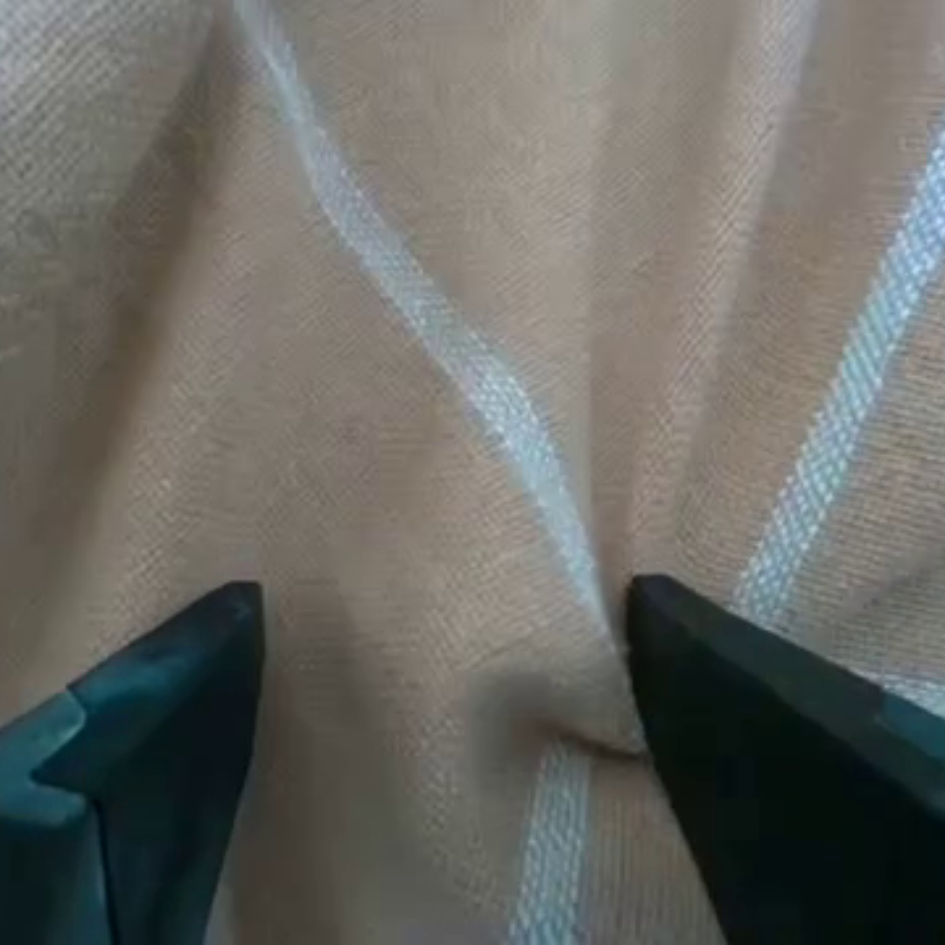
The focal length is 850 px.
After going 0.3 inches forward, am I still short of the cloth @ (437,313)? Yes.
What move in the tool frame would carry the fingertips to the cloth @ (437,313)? Left 0.1 inches, up 1.4 inches and forward 0.7 inches.
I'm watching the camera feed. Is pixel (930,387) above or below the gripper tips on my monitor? Above.
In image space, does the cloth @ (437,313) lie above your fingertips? Yes.
